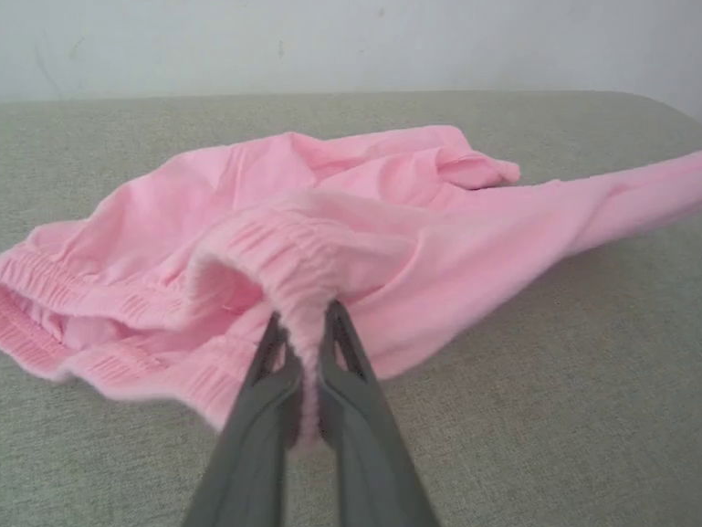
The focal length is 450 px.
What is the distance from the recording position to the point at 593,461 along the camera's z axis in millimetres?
224

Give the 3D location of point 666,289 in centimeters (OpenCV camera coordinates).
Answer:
(21.3, 1.7, 31.3)

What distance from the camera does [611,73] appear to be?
2.528 ft

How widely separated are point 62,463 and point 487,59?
27.28 inches

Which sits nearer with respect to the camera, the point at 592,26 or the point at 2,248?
the point at 2,248

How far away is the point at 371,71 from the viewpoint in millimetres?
608

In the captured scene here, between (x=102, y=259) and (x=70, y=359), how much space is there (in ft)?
0.171

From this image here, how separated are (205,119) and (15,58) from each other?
0.265 m

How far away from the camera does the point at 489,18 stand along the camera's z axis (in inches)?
24.00

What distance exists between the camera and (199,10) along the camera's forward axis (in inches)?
18.64

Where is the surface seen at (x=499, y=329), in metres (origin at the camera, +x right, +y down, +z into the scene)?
(0.083, 0.037, 0.260)

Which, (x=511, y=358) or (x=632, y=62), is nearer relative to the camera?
(x=511, y=358)

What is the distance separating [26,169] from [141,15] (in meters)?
0.268

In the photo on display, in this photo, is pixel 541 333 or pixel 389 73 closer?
pixel 541 333

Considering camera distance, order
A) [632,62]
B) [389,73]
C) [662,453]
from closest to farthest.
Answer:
[662,453] → [389,73] → [632,62]

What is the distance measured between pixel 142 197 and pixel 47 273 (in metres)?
0.063

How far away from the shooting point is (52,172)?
281mm

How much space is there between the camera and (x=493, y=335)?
0.256m

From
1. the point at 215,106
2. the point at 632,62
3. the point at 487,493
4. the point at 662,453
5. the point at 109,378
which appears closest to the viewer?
the point at 109,378

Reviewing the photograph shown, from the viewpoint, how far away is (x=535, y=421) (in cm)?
23.1

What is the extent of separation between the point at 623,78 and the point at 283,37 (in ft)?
2.006

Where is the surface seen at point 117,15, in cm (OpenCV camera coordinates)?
(-24.7, -26.1, 44.8)

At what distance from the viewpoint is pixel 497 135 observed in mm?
425
